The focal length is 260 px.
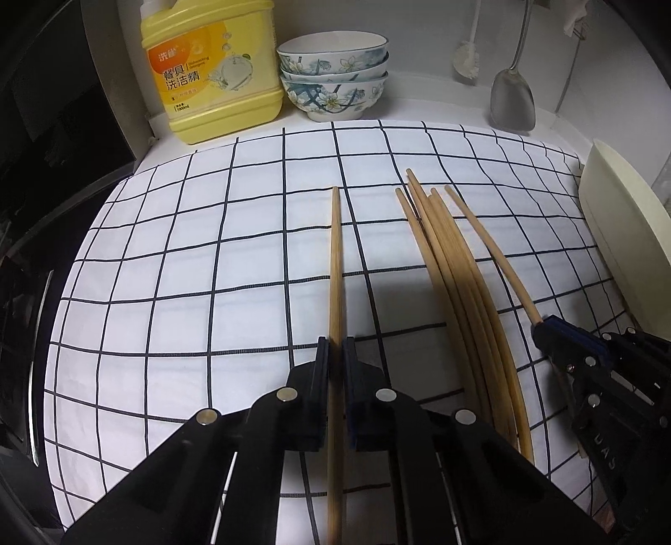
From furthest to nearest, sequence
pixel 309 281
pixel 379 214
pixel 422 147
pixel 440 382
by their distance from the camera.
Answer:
pixel 422 147 → pixel 379 214 → pixel 309 281 → pixel 440 382

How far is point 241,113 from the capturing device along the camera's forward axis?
22.6 cm

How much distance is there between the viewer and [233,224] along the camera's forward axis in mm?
170

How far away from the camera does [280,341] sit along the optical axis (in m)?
0.130

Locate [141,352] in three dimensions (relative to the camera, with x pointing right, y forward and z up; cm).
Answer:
(-12.1, 12.3, -4.5)

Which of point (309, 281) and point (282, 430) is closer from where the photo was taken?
point (282, 430)

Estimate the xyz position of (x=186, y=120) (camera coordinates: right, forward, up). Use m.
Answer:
(-0.164, 0.208, 0.175)

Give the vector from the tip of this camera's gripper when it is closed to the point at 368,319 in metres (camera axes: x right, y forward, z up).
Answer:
(0.018, 0.004, 0.014)

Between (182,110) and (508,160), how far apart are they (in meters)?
0.359

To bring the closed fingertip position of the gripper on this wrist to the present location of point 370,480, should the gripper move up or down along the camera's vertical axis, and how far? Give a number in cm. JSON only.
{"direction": "down", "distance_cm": 5.9}

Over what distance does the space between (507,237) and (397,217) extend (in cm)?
9.0

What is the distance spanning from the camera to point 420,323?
133mm

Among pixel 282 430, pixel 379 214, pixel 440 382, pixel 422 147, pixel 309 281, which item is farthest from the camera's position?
pixel 422 147

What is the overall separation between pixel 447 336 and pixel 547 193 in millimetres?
222

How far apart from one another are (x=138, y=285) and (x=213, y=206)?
0.275 feet

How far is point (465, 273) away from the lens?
14.6 centimetres

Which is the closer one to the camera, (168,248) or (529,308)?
(529,308)

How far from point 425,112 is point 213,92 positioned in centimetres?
26.3

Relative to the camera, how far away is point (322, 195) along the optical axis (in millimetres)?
182

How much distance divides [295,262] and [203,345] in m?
0.073

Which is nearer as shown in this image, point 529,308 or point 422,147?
point 529,308

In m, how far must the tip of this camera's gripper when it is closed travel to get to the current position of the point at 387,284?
0.046

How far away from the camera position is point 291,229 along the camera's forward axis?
16.7 centimetres

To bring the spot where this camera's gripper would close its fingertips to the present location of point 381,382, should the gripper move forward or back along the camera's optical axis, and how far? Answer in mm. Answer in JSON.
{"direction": "back", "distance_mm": 46}

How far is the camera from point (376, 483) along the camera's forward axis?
9.2 cm

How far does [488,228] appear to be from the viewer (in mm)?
168

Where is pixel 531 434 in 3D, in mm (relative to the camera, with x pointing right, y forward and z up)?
(113, 95, -89)
